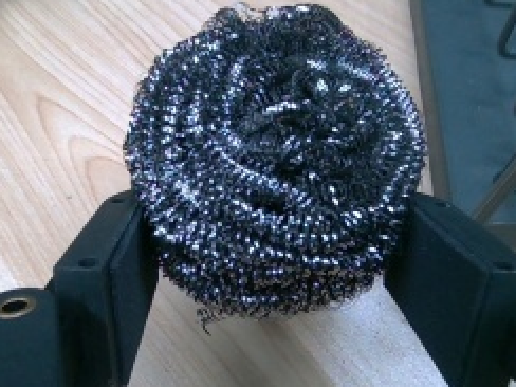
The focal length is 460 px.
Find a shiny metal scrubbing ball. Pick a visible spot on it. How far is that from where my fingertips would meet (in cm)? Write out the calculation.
Where the fingertips would meet: at (272, 233), depth: about 11.2 cm
Shiny metal scrubbing ball: at (275, 149), depth: about 8.5 cm
Forward = object depth - fingertip depth = 8.5 - 11.2 = -2.7 cm
Right of the fingertips: about -0.2 cm
Down from the fingertips: about -1.7 cm
Straight-line distance = sqrt(forward^2 + right^2 + down^2) = sqrt((-2.7)^2 + (-0.2)^2 + (-1.7)^2) = 3.2 cm
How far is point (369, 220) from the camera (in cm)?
8.6
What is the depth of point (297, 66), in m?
0.090
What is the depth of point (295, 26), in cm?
9.3
